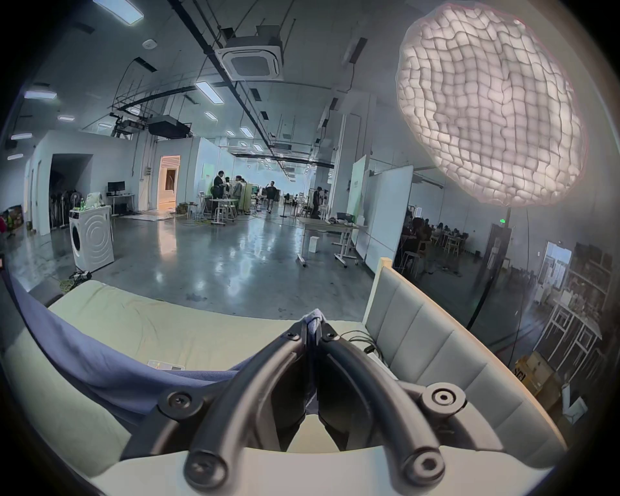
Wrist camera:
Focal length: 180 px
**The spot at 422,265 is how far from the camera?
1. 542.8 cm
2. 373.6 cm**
2

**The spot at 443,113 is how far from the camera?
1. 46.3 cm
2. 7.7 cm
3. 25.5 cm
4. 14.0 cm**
1

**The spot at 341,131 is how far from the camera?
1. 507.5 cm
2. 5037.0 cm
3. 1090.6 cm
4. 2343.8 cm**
1

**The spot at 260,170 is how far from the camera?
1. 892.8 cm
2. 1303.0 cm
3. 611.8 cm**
3

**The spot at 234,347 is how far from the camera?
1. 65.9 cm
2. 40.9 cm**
1

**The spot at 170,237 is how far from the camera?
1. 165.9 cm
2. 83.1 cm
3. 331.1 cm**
3

